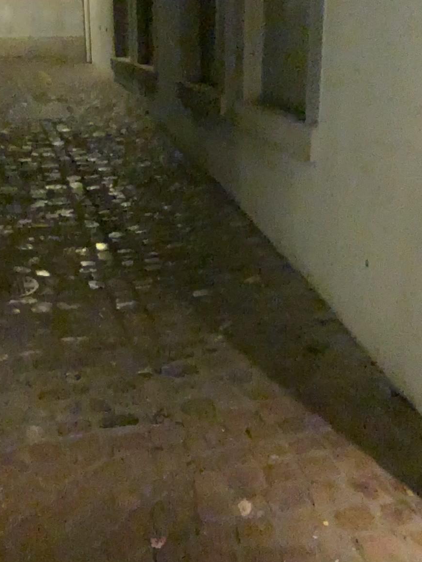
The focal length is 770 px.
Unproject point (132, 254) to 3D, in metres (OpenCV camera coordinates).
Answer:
(-0.37, -0.12, 3.55)

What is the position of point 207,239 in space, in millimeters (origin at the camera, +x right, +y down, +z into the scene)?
(-15, -200, 3719)

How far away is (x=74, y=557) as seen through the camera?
176 centimetres

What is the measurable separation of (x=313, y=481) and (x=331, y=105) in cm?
142

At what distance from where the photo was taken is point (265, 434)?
2251mm

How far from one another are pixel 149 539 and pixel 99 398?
649mm

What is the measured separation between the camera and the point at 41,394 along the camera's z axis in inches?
94.3

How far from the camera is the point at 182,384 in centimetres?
251

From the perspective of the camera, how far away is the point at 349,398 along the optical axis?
7.95ft

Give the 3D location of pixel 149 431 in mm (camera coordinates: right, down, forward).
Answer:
(-179, 441, 2265)

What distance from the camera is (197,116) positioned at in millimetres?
4863

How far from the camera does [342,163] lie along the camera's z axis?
9.09 feet

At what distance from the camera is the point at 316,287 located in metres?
3.12

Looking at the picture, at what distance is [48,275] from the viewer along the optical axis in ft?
10.7
